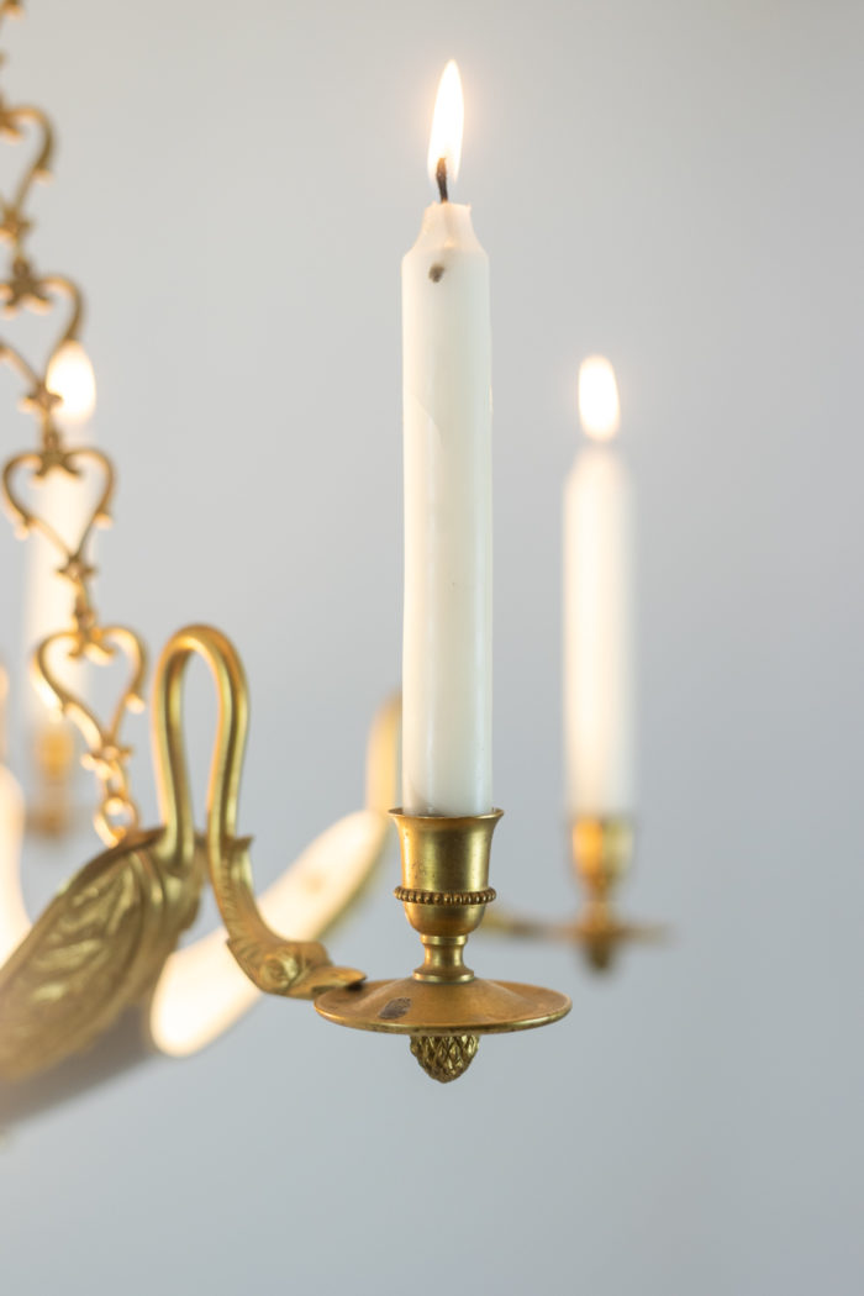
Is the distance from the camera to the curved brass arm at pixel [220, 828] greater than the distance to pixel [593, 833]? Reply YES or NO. NO
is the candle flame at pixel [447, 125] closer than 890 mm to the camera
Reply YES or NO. YES
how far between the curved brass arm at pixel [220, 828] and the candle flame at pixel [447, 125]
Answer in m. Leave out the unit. 0.201
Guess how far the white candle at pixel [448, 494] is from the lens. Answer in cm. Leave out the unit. 47.0
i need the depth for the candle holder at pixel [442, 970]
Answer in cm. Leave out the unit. 47.9
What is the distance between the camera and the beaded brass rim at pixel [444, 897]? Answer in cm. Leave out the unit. 47.5
